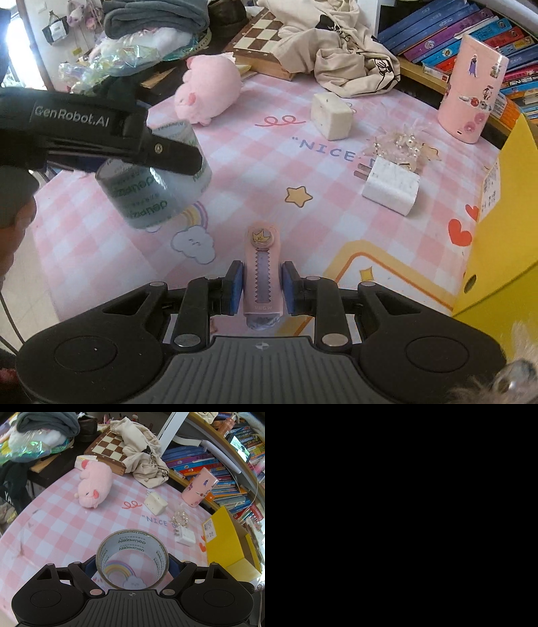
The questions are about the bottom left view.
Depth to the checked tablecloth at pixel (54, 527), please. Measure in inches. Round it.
8 inches
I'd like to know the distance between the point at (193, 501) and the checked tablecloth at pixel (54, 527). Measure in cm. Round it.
47 centimetres
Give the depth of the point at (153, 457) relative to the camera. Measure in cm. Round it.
38 centimetres
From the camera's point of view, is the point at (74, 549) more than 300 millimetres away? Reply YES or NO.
NO
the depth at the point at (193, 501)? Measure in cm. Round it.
45 centimetres
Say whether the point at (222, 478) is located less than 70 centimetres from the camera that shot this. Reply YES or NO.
YES
